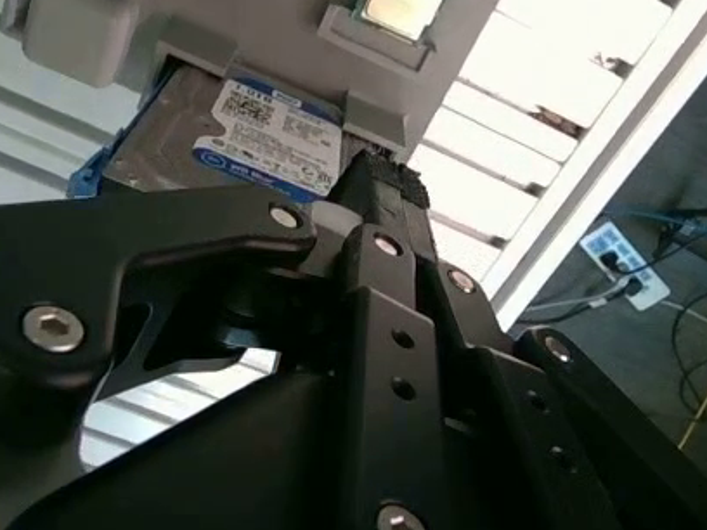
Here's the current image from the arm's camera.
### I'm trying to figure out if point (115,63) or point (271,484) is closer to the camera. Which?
Point (271,484).

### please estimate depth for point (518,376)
~103 mm.

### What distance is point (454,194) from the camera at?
~398 mm.

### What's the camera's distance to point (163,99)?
~276 mm.

